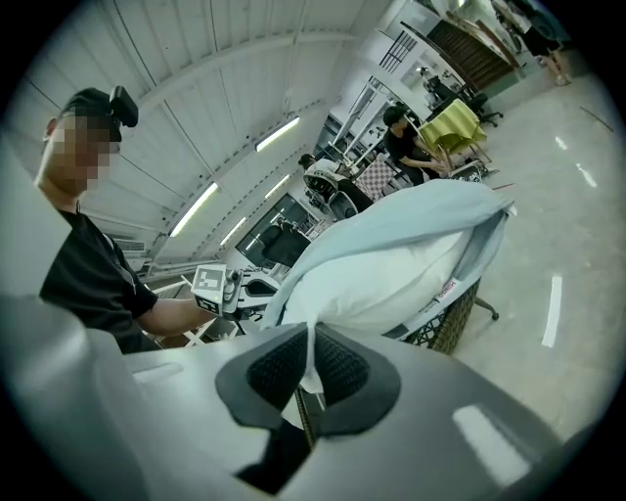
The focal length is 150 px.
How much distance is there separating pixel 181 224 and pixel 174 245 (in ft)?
4.265

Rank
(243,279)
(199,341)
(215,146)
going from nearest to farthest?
(243,279) < (199,341) < (215,146)

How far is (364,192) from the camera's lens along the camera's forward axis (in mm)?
2425

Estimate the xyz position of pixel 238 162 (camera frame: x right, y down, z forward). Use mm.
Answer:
(-1460, -1751, 2493)

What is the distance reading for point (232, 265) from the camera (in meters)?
4.959

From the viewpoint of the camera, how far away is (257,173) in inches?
149.92

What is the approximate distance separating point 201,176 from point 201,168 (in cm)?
19.0

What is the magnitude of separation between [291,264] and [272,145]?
3367mm

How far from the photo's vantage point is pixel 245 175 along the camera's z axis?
3.405 m

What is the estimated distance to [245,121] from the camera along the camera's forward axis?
1.971 meters

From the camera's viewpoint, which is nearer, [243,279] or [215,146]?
[243,279]

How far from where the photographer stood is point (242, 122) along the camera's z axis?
1.931m

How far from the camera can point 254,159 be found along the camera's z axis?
3122 millimetres

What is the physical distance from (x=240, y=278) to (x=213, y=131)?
8.771 ft

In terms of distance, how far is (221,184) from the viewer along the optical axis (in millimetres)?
2860

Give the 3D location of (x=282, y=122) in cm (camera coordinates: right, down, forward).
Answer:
(-68.3, -296.3, 273.4)

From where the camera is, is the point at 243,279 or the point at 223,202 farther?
the point at 223,202
